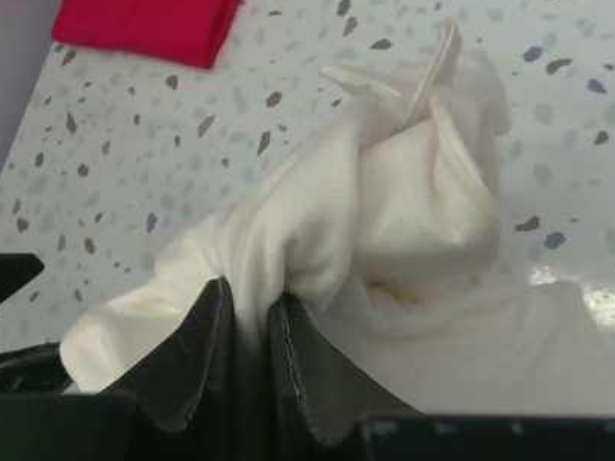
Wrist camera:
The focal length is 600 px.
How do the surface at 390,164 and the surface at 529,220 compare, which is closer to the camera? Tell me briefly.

That's the surface at 390,164.

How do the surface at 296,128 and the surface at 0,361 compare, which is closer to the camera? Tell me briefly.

That's the surface at 0,361.

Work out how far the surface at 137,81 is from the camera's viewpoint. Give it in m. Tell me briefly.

The camera is 0.665 m from the surface at 137,81.

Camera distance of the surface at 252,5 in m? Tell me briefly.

About 0.624 m.

